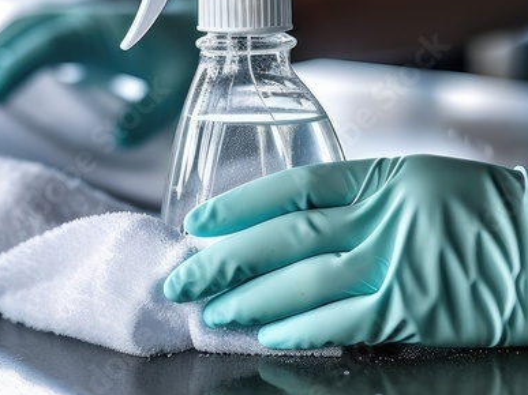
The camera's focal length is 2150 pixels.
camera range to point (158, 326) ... 84.3 centimeters
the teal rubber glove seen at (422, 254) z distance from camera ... 83.5 centimeters
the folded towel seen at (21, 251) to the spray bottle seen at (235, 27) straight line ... 13.0 centimeters
